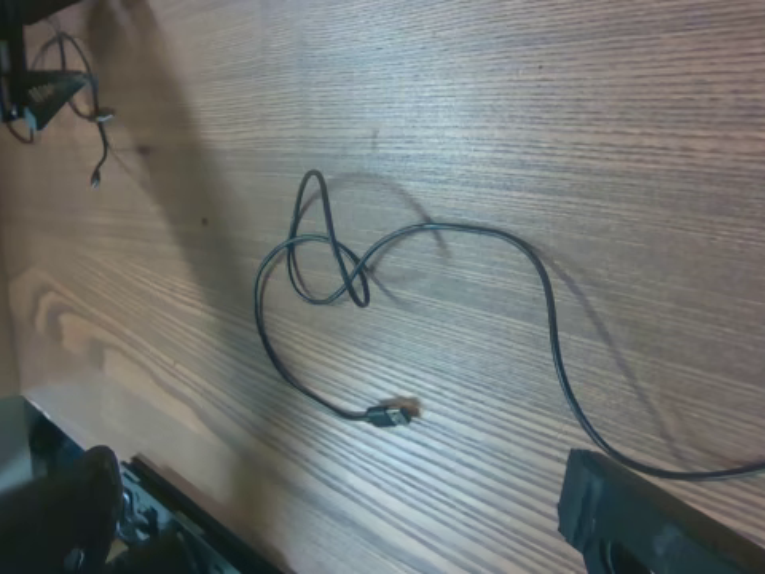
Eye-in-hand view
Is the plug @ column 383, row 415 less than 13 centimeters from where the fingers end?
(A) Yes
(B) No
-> B
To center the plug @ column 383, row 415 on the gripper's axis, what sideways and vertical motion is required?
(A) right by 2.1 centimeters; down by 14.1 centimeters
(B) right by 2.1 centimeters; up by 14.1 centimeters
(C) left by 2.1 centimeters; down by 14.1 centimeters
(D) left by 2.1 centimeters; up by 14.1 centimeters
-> A
